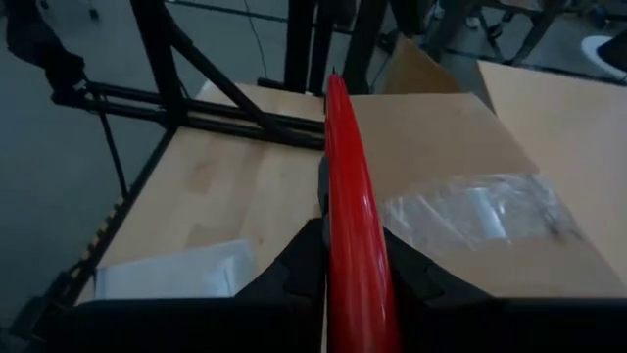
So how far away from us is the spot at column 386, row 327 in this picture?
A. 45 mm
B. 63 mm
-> B. 63 mm
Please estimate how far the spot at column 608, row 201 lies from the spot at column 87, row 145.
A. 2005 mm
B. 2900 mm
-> A. 2005 mm
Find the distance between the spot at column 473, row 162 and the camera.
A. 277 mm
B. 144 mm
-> A. 277 mm
